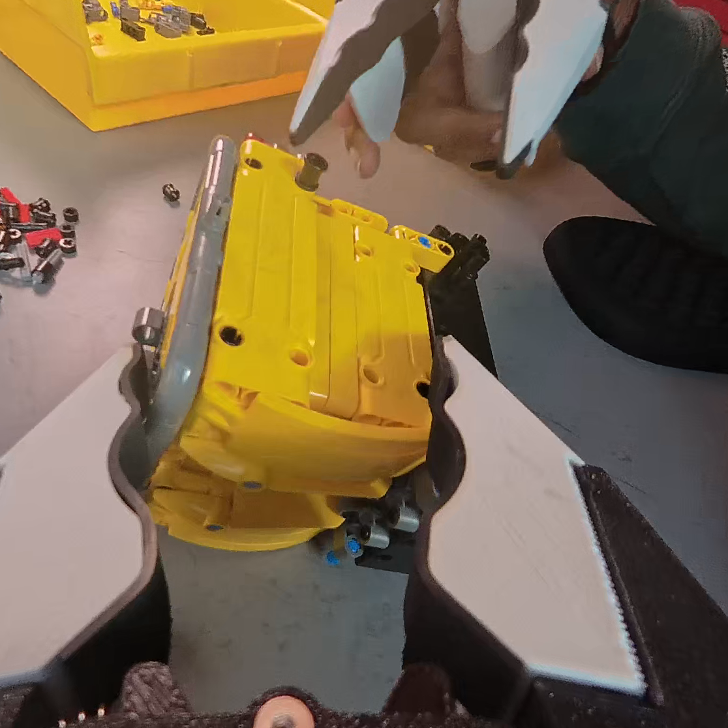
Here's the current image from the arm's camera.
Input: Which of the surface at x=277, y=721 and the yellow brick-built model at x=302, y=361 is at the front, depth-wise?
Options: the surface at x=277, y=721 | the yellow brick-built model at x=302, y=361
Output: the surface at x=277, y=721
